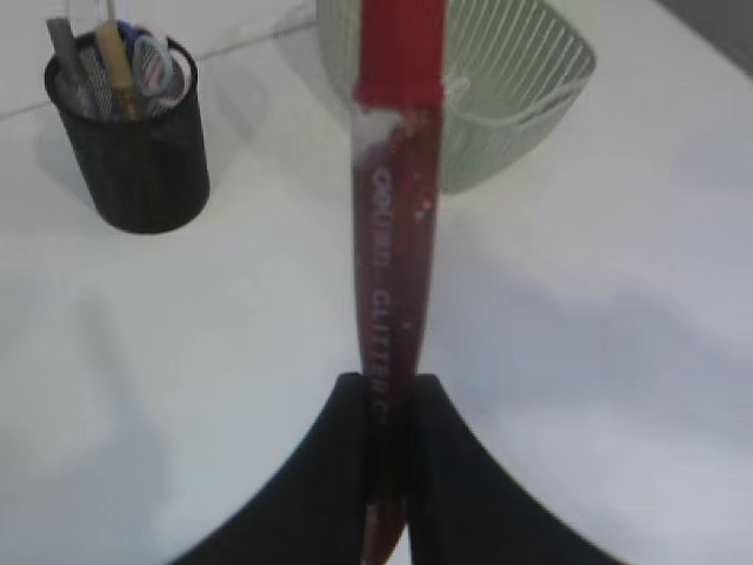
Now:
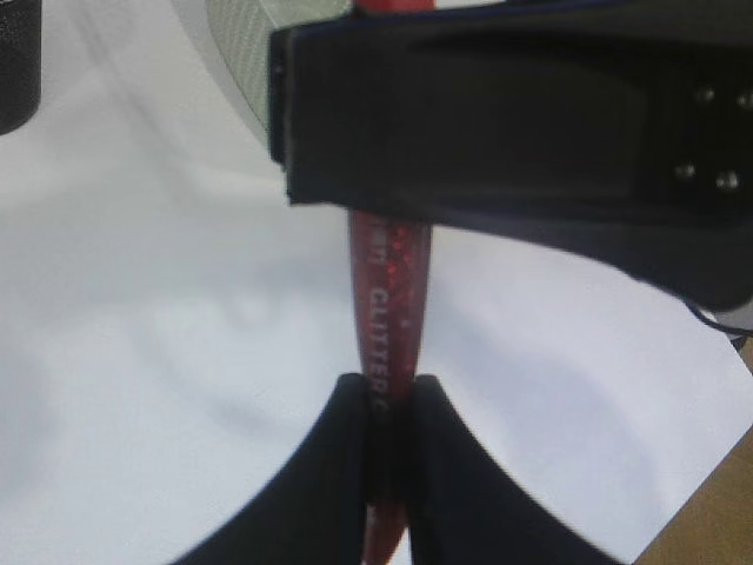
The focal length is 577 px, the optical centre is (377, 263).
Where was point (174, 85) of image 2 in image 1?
[311, 143]
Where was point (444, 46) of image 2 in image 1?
moved
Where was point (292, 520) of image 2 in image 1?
on the gripper
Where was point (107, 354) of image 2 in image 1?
[312, 393]
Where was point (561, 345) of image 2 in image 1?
out of view
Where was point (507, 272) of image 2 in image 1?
[680, 238]
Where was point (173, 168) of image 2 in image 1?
[327, 217]
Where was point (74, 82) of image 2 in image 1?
[231, 165]
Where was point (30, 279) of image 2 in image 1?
[236, 340]
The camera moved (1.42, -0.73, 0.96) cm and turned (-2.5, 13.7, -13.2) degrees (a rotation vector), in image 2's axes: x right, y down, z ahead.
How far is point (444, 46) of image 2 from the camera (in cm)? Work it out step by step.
Match in image 1: it moved, so can't triangulate
Estimated depth ≈ 7.7 cm
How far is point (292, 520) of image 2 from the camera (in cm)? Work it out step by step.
Match in image 1: it moves with the camera, so can't triangulate
Estimated depth ≈ 7.0 cm
